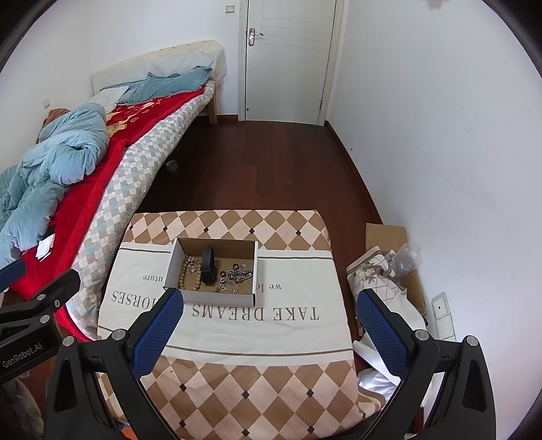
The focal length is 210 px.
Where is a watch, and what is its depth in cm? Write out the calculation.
Position in the image: (208, 262)
Edges: (207, 247), (210, 284)
Size in the image = √((210 - 207)² + (284 - 247)²) = 37 px
Physical size ≈ 8.0 cm
Distance = focal length · physical size / size in the image = 210 · 8.0 / 37 = 45.4 cm
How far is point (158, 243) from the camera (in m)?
0.496
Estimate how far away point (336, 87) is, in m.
1.658
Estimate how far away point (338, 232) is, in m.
1.151
